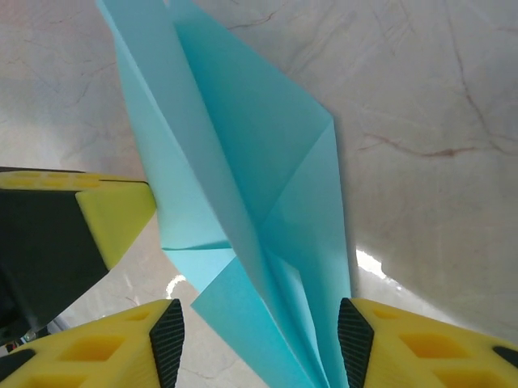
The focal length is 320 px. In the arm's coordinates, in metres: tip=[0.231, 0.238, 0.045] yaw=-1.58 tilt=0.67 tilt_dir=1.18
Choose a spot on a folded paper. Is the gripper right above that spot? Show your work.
Folded paper: pixel (244, 187)
Spot straight below the gripper: (315, 269)
Gap right in the picture ≈ -0.033 m
Gap up in the picture ≈ 0.029 m
Picture right, in the arm's axes = (cos(yaw), sin(yaw)) = (cos(-1.58), sin(-1.58)) = (-0.009, -1.000)
Picture up, in the arm's axes = (-sin(yaw), cos(yaw)) = (1.000, -0.009)
Move = gap right · picture right + gap up · picture up = -0.033 · (-0.009, -1.000) + 0.029 · (1.000, -0.009) = (0.029, 0.033) m
Goal = tip + move = (0.231, 0.238) + (0.029, 0.033) = (0.260, 0.271) m
Distance to move = √(0.029² + 0.033²) = 0.044 m
Lined up (within 0.02 m)? 0.044 ≥ 0.02, so no
